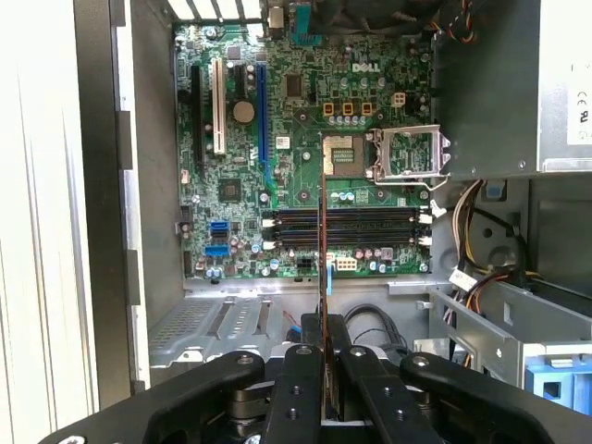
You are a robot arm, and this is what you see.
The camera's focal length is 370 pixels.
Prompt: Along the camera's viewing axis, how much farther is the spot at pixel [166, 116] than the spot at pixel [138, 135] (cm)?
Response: Close to 6.1 centimetres.

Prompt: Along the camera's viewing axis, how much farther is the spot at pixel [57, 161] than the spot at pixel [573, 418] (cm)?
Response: Close to 27.7 centimetres.

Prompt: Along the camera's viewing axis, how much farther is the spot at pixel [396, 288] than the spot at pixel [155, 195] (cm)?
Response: Close to 7.2 centimetres.

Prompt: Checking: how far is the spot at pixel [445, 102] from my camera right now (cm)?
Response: 34.3 centimetres.

